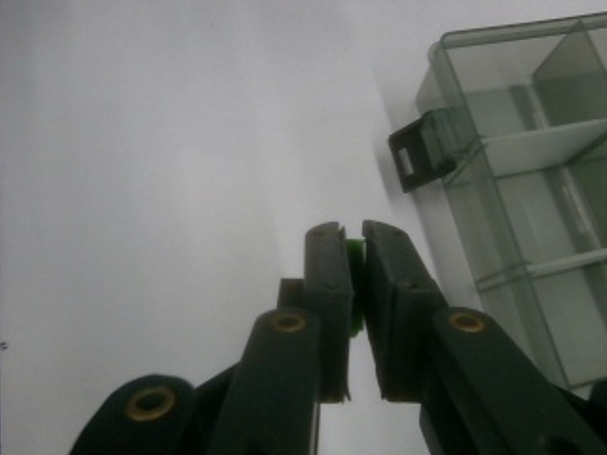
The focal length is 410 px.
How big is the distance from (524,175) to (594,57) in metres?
0.05

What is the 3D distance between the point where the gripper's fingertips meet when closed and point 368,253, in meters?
0.02

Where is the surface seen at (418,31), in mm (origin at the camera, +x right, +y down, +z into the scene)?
(60, -102, 212)

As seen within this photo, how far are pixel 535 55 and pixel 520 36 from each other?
21 millimetres

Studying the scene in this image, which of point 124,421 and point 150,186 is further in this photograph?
point 150,186

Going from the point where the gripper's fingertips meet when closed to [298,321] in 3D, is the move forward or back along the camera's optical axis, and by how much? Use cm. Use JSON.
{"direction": "back", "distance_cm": 4.3}

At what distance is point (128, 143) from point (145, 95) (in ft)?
0.08

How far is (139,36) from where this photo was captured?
0.20 metres

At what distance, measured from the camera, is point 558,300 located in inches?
6.79

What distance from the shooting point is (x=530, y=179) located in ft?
0.62

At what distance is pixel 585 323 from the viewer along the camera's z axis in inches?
6.70

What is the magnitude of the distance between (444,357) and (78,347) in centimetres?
15.1

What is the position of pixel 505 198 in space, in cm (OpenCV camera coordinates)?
(9.2, -1.3, 18.5)

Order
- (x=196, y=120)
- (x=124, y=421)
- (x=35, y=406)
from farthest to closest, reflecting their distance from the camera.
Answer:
(x=196, y=120)
(x=35, y=406)
(x=124, y=421)

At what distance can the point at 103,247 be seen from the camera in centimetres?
17.4

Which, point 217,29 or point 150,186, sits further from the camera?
point 217,29

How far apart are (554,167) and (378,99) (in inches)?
3.50

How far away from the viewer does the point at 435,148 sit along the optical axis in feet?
0.54

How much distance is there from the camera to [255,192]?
0.603ft

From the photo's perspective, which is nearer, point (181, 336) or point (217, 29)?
point (181, 336)

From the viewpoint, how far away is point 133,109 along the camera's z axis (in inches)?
7.62

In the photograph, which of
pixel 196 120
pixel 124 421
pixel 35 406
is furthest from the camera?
pixel 196 120

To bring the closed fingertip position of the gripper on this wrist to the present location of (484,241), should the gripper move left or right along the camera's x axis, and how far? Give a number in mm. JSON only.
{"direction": "right", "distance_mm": 57}

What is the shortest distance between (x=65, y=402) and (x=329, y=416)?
10.0 cm

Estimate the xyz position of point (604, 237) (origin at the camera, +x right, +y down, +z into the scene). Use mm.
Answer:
(132, 5, 176)

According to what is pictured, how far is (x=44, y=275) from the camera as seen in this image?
0.559ft

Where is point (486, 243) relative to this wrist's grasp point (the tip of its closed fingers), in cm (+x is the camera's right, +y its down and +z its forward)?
(5.7, 0.0, 4.1)
